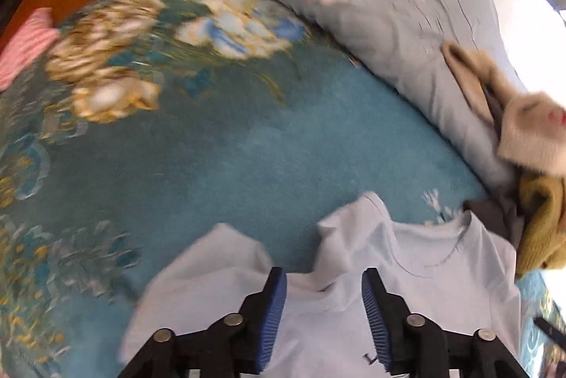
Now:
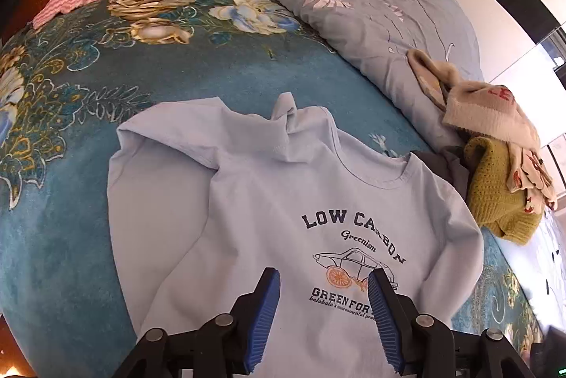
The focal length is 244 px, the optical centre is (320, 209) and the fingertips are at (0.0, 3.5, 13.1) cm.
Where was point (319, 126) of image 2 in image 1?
[374, 233]
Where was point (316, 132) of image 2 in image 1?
[371, 243]
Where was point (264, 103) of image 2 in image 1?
[290, 201]
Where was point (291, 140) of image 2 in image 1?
[343, 277]
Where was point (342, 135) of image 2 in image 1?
[398, 229]
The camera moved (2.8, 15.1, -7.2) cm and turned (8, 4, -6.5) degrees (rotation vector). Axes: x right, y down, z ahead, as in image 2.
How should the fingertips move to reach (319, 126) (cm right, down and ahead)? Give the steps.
In image 1: (374, 233)
Lens distortion: small
Corrected for the turn = (374, 233) rotated by (-8, -4, 6.5) degrees = (352, 273)
Parallax in y = 273 - 126 = 147 px
Pixels from centre = 273 - 209 = 64 px
Depth = (focal length × move down - pixels from centre × move ahead) / parallax = (244 × 15.1 - 64 × (-7.2)) / 147 = (3684.4 - (-460.8)) / 147 = 4145.2 / 147 = 28.2 cm
Right of the camera ≈ -0.1 cm
Down from the camera ≈ -10.1 cm
From the fingertips = (right, down, depth) - fingertips = (-0.1, -10.1, 28.2) - (0.0, 3.5, 13.1) = (-0.1, -13.6, 15.1) cm
Would closing now pinch that exact spot? no
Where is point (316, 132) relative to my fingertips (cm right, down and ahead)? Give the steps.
In image 1: (371, 243)
Lens distortion: small
Corrected for the turn = (371, 243) rotated by (-8, -4, 6.5) degrees = (349, 283)
Parallax in y = 283 - 132 = 151 px
Pixels from centre = 283 - 209 = 74 px
Depth = (focal length × move down - pixels from centre × move ahead) / parallax = (244 × 15.1 - 74 × (-7.2)) / 151 = (3684.4 - (-532.8)) / 151 = 4217.2 / 151 = 27.9 cm
Right of the camera ≈ -0.4 cm
Down from the camera ≈ -9.1 cm
From the fingertips = (right, down, depth) - fingertips = (-0.4, -9.1, 27.9) - (0.0, 3.5, 13.1) = (-0.4, -12.6, 14.8) cm
Would closing now pinch that exact spot? no
